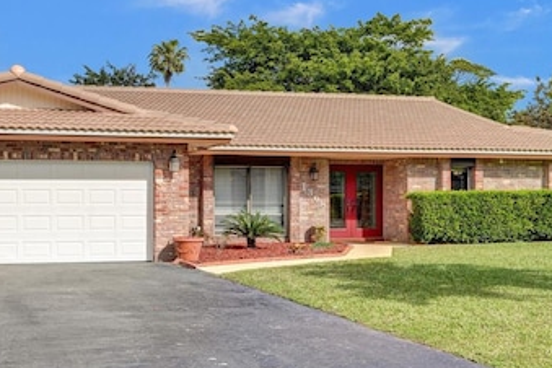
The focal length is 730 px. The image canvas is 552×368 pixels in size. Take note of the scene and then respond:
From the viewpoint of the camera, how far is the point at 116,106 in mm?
17356

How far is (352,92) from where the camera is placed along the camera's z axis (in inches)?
1512

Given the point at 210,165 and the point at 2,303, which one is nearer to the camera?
the point at 2,303

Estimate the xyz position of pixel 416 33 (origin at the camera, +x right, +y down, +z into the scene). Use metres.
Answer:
(7.91, -8.54, 42.26)

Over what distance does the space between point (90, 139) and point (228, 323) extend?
8.13 metres

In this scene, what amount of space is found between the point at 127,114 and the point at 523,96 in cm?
3200

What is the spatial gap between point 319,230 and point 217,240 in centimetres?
311

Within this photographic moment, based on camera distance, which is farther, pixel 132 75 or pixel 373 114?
pixel 132 75

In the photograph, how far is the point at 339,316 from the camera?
9438 millimetres

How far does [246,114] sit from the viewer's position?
2375cm

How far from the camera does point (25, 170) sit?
51.5ft

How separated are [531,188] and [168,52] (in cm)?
2995

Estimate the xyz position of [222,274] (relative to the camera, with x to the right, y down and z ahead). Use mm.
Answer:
(-1068, 1787, 14335)

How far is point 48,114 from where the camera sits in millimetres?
16446

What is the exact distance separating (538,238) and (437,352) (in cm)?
1724

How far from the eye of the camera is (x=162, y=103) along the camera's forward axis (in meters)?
24.4

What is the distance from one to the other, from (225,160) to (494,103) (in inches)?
1006

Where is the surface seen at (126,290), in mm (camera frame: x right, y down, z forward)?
(-2419, 1720, 11595)

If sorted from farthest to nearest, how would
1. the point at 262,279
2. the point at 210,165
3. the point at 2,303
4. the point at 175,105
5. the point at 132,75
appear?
the point at 132,75 → the point at 175,105 → the point at 210,165 → the point at 262,279 → the point at 2,303

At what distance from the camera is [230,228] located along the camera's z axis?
64.5 ft

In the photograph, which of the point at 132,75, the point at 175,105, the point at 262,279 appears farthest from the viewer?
the point at 132,75

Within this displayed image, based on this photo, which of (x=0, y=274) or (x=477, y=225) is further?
(x=477, y=225)

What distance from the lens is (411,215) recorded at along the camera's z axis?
21.8 metres
